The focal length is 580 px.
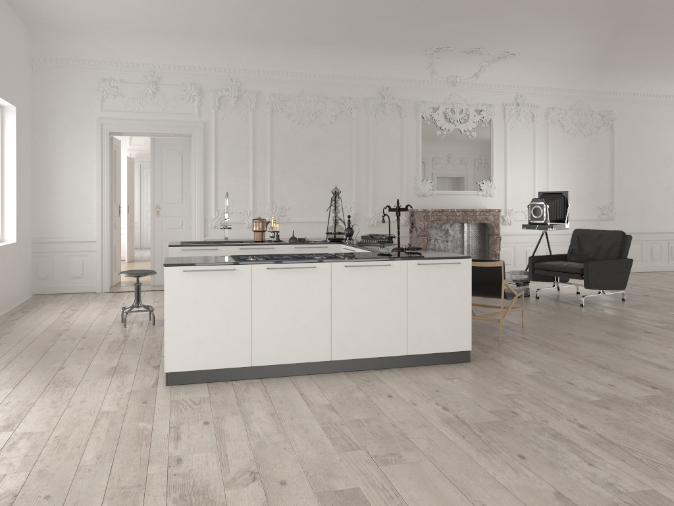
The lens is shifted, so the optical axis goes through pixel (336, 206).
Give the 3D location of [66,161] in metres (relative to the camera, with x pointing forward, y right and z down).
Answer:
(8.60, -3.99, -0.67)

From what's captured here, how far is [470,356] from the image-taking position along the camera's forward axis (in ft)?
15.9

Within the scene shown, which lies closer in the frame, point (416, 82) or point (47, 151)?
point (47, 151)

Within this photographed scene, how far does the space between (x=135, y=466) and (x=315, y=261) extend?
1997mm

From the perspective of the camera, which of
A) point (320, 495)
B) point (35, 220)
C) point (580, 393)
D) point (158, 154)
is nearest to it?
point (320, 495)

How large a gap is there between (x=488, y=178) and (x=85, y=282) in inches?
271

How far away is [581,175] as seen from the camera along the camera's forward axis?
10.9m

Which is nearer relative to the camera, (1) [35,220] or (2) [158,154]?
(1) [35,220]

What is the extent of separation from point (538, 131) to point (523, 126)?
1.06 ft

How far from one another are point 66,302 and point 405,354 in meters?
5.22

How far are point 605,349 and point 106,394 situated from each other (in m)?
4.22

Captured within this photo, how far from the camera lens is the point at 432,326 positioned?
4755 mm

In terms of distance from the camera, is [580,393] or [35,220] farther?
[35,220]

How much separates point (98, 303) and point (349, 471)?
19.2 ft

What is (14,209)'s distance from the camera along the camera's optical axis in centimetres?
762

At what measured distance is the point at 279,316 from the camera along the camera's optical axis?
14.5ft

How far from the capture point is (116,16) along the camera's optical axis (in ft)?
25.3

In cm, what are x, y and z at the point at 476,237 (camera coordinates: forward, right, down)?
(1033, 247, 55)

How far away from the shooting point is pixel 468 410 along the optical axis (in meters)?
3.72

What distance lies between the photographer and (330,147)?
31.7 ft

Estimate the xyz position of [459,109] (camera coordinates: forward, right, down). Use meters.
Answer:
(10.27, 2.17, -1.72)

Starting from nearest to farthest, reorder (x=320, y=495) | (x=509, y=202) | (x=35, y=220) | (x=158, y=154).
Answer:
(x=320, y=495) < (x=35, y=220) < (x=158, y=154) < (x=509, y=202)

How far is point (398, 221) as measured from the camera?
5464 mm
